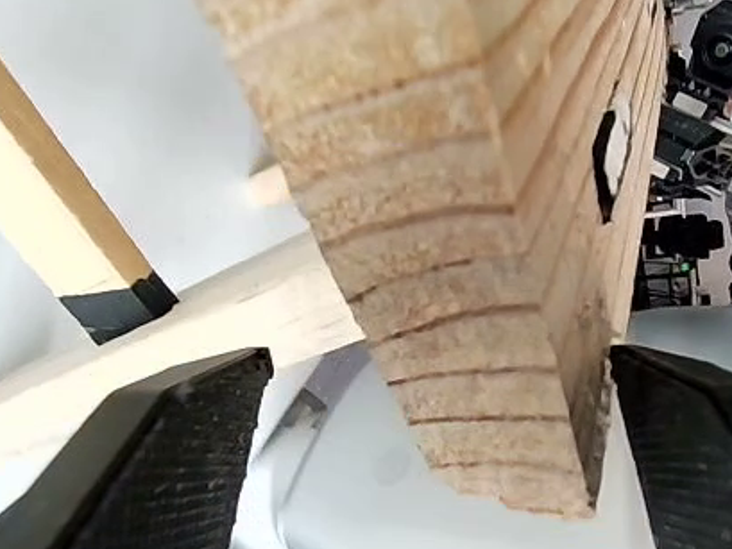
how far away is the point at column 441, row 367 from the camera in this shot
(Unit: inches) Use a full sentence.
The camera is separated from the point at column 441, row 367 by 3.2 inches.

Compute the norm of the vector from the point at column 441, row 367 to the point at column 648, row 439. (Unit: inches) Use a full sentence.
The distance separating the point at column 441, row 367 and the point at column 648, row 439 is roughly 1.4 inches.

Measured from the camera, is the point at column 462, row 210 farther than the point at column 95, row 244? (yes/no)
no

